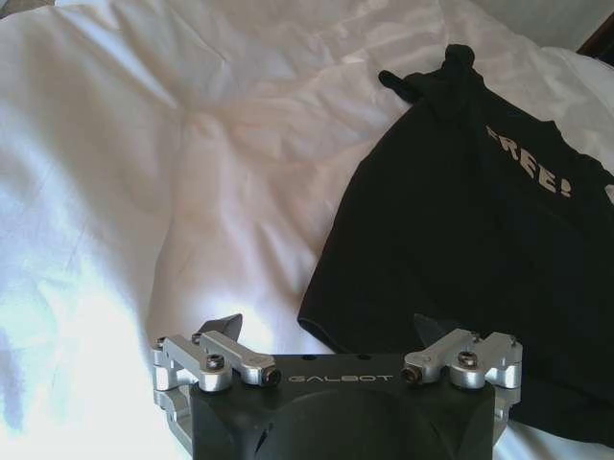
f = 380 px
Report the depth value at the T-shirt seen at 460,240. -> I'd estimate 0.385m.
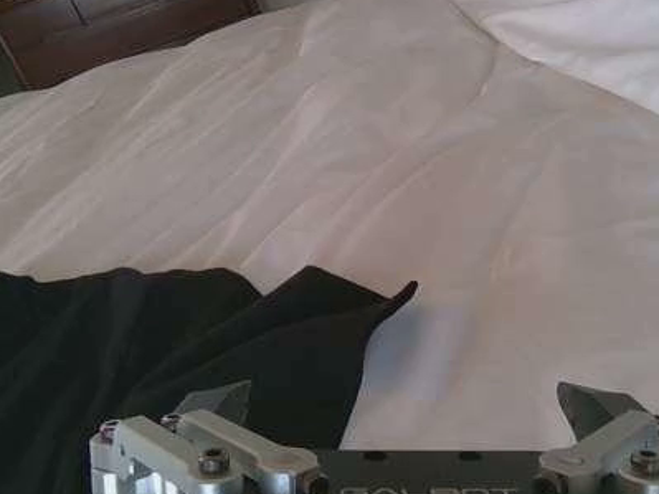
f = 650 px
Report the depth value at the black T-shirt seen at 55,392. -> I'd estimate 0.367m.
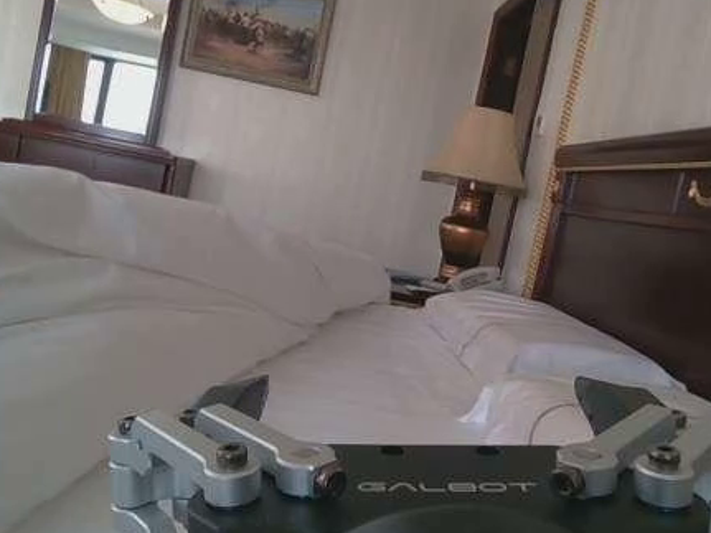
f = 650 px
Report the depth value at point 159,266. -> I'd estimate 0.850m.
